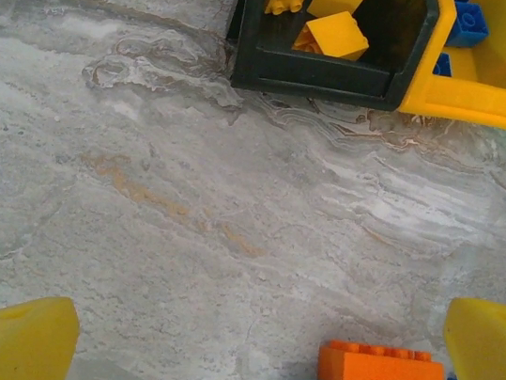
Prompt: If the image is revealed gradually from the bottom up, which of the blue lego near 470,29 or the red-orange lego near 351,367 appears first?
Response: The red-orange lego

Prompt: Going by the picture, should the yellow bin near 499,71 be shifted left or right to make it more off-centre?
Response: Right

Prompt: Suppose the picture is rotated 180 degrees. Which side of the gripper would the blue lego near 470,29 then be on, right or left?
Response: Left

